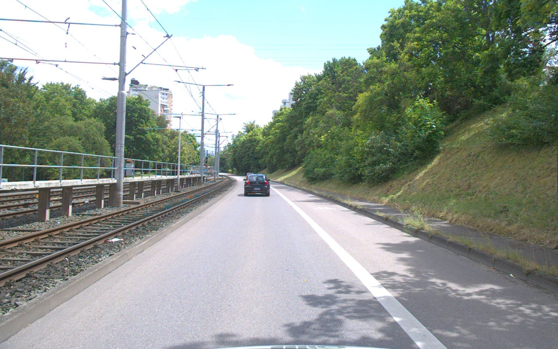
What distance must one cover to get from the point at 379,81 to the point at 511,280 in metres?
23.2

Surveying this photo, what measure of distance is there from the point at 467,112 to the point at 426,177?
1515cm

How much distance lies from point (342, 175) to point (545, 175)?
24485mm

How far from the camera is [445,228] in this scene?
1200cm

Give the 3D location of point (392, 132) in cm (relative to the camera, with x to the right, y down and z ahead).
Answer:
(633, -216, 2716)

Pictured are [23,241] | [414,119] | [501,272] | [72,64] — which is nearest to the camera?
[501,272]

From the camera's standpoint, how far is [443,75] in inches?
1262

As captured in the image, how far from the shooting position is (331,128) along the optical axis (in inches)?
1717

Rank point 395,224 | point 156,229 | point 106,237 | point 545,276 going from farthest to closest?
point 395,224 > point 156,229 > point 106,237 > point 545,276

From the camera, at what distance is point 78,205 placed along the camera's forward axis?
775 inches

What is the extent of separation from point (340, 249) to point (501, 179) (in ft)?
24.7

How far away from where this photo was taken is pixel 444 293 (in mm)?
6140

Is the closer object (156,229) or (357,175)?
(156,229)

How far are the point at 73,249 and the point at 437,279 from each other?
6341mm

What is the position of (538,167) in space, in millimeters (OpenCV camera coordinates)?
(7293, -98, 13434)

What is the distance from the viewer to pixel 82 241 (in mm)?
10748

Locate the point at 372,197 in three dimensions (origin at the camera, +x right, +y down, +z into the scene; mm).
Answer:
(4615, 1249, 24289)

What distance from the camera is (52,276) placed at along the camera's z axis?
23.1 ft

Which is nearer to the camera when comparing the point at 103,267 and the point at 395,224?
the point at 103,267

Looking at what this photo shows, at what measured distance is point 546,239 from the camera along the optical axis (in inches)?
371

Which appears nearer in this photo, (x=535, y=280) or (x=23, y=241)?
(x=535, y=280)

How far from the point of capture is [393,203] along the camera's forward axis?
20.2 meters

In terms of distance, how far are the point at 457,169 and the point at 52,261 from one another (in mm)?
15499
